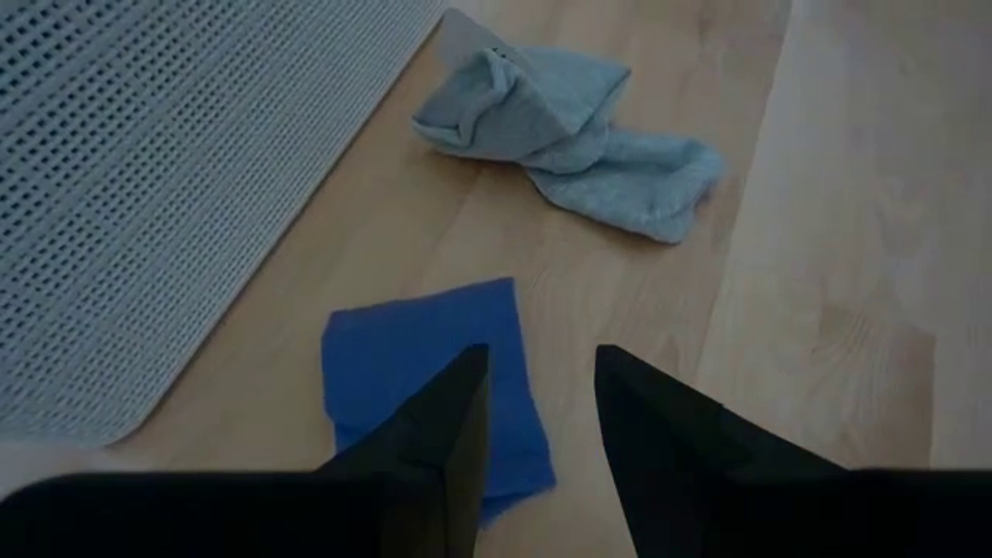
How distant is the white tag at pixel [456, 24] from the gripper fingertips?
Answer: 28.1 centimetres
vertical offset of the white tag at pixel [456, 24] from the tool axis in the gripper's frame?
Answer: 10.2 centimetres up
